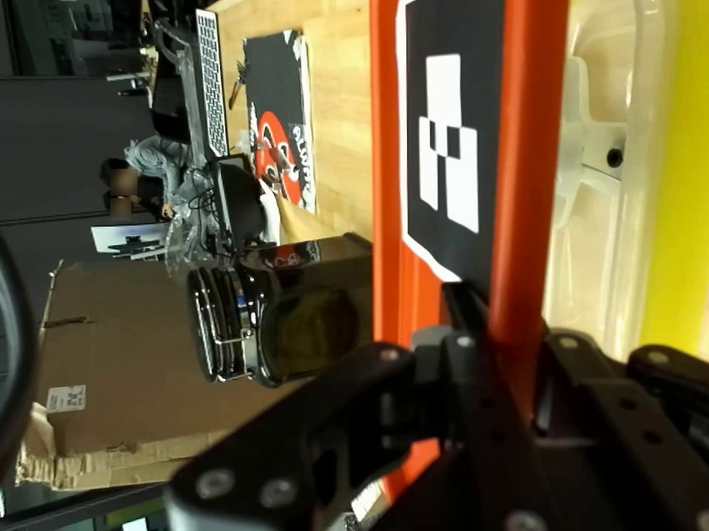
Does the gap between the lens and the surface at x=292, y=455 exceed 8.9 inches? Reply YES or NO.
NO.
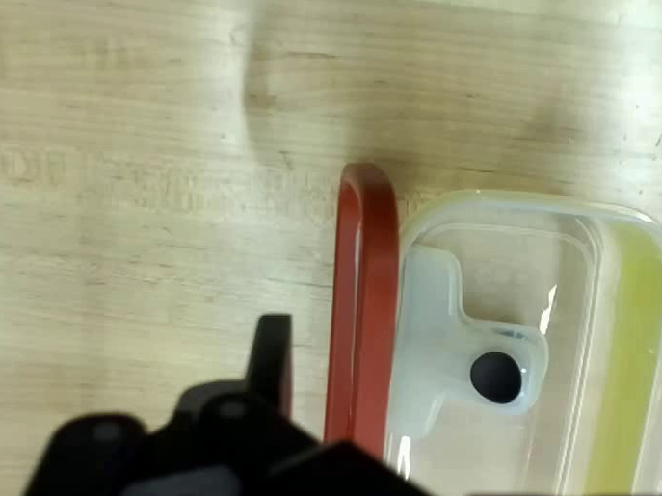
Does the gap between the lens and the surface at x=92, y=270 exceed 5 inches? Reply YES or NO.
YES.
